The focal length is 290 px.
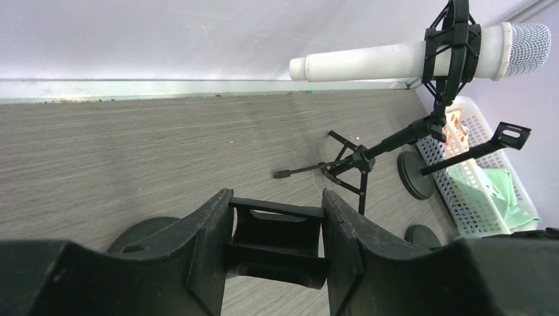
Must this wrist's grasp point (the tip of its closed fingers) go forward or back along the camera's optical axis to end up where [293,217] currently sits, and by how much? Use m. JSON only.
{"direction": "back", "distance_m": 0.024}

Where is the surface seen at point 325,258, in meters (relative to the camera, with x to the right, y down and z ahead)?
(0.018, 0.038, 0.109)

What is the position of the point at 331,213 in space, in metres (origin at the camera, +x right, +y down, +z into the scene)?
(0.020, 0.020, 0.108)

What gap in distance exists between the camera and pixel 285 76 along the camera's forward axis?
505 millimetres

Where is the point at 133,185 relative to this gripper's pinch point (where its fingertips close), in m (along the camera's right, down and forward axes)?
(-0.148, 0.009, 0.143)

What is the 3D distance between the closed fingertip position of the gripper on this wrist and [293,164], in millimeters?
289

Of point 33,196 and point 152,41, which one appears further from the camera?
point 152,41

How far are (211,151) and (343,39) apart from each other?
0.293 m

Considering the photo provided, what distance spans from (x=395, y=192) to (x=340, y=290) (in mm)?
527

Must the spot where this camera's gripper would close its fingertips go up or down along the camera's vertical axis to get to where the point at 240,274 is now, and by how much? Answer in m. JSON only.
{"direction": "down", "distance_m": 0.029}

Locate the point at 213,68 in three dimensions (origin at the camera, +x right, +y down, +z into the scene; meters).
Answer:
(-0.093, -0.130, 0.401)

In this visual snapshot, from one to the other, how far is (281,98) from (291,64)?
144 millimetres

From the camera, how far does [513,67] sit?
243 mm

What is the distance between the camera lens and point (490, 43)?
24.1 centimetres

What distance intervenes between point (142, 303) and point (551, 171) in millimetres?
936

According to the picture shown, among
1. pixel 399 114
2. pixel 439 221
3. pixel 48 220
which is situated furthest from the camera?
pixel 399 114

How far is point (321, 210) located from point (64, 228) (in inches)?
9.60

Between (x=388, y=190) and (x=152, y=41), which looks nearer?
(x=152, y=41)

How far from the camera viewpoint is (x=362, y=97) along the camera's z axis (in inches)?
25.30

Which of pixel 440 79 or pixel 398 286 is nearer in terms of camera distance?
pixel 398 286

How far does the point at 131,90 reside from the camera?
1.088 ft

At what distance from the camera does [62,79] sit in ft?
0.958

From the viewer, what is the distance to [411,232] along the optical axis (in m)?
0.530

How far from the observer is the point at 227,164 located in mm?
368

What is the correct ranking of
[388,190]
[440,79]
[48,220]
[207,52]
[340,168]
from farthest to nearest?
[388,190] > [340,168] > [207,52] > [440,79] > [48,220]

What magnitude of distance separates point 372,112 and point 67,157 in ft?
1.849

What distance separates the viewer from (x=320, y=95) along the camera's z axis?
0.547 meters
